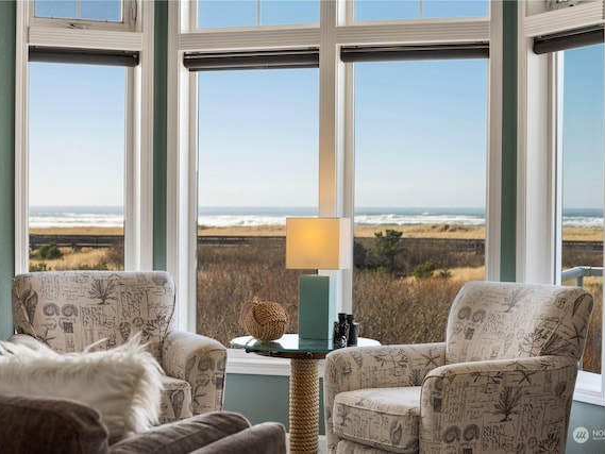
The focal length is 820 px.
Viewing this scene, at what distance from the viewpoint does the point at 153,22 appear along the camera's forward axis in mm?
4658

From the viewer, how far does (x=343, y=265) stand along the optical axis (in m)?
3.97

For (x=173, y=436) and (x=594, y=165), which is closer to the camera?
(x=173, y=436)

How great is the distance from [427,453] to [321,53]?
2.34 meters

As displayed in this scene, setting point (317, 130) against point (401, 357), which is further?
point (317, 130)

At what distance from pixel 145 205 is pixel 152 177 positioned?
17cm

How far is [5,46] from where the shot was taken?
443cm

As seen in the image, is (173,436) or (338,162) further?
(338,162)

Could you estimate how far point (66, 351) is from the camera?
4.01 meters

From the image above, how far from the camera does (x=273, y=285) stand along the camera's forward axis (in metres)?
4.67

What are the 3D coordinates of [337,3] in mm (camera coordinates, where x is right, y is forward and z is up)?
(195, 4541, 1242)

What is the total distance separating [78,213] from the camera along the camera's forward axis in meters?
4.78

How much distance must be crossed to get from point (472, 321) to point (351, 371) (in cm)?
65

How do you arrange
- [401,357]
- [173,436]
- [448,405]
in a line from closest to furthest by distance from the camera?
[173,436], [448,405], [401,357]

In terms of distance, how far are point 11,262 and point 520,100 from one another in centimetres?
287

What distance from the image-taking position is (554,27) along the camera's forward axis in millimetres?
4127

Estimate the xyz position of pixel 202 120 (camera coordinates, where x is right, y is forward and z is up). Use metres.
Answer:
(-0.59, 4.79, 0.62)

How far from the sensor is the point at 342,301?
461 cm

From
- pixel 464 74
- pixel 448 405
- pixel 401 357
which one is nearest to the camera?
pixel 448 405

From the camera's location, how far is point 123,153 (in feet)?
15.8

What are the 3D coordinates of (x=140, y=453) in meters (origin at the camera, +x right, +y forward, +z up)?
(-0.30, 1.54, -0.43)

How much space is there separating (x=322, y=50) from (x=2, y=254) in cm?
206

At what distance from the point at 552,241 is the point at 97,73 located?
2.75 meters
